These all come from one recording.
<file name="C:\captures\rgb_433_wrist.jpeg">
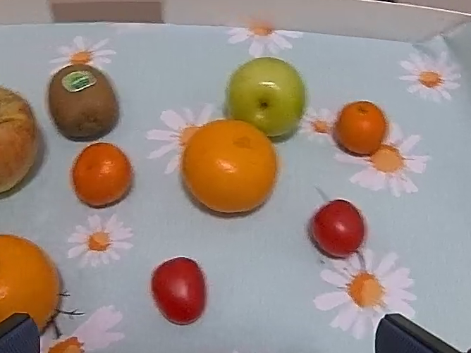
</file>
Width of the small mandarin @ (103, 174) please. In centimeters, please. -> To fit around the small mandarin @ (103, 174), the fingers should spread 4.0 centimeters.
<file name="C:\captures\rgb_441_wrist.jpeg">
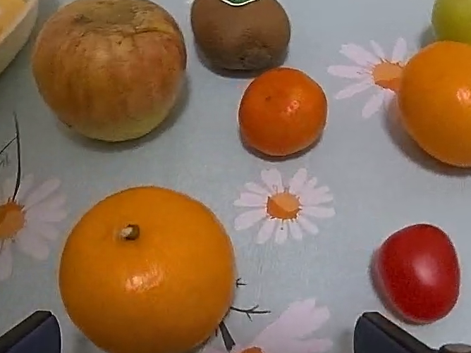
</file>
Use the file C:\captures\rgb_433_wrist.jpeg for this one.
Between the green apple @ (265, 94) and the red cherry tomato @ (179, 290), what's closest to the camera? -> The green apple @ (265, 94) and the red cherry tomato @ (179, 290) differ in depth, and the closer of them is the red cherry tomato.
